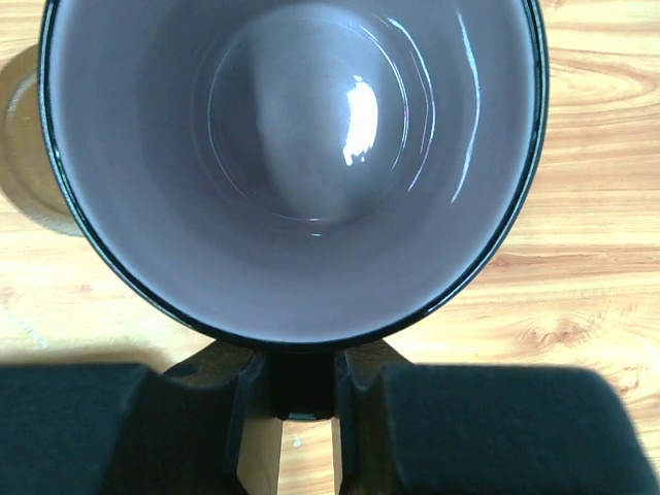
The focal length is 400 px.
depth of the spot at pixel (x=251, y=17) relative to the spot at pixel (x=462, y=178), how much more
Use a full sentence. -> The depth offset of the spot at pixel (x=251, y=17) relative to the spot at pixel (x=462, y=178) is 0.031 meters.
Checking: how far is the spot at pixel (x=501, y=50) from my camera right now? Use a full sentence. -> The spot at pixel (x=501, y=50) lies at roughly 0.079 meters from the camera.
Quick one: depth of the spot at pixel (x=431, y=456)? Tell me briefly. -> The spot at pixel (x=431, y=456) sits 0.029 meters from the camera.
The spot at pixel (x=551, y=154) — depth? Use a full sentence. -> The range from the camera to the spot at pixel (x=551, y=154) is 0.258 meters.
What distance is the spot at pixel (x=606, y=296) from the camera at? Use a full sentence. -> The spot at pixel (x=606, y=296) has a depth from the camera of 0.272 meters.
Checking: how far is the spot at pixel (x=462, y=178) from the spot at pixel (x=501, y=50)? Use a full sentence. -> The distance from the spot at pixel (x=462, y=178) to the spot at pixel (x=501, y=50) is 0.026 meters.
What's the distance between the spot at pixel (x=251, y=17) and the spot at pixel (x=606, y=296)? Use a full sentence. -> The straight-line distance between the spot at pixel (x=251, y=17) and the spot at pixel (x=606, y=296) is 0.284 meters.
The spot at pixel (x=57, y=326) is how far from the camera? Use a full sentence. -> The distance between the lens and the spot at pixel (x=57, y=326) is 0.241 meters.
